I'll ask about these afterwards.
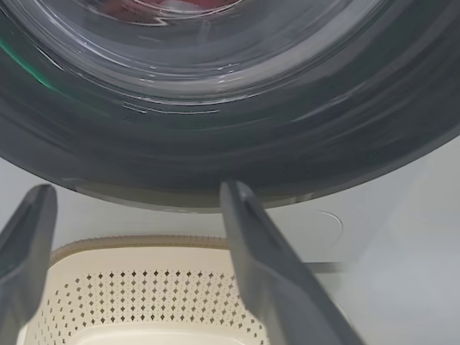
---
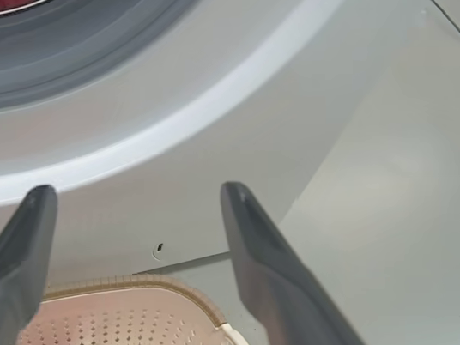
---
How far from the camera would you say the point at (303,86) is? 30.2 centimeters
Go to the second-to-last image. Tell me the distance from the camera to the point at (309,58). 33.0 centimeters
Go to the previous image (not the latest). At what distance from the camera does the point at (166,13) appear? 37.6 centimeters
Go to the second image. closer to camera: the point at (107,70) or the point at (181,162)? the point at (107,70)
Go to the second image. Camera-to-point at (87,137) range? 27.3 centimeters
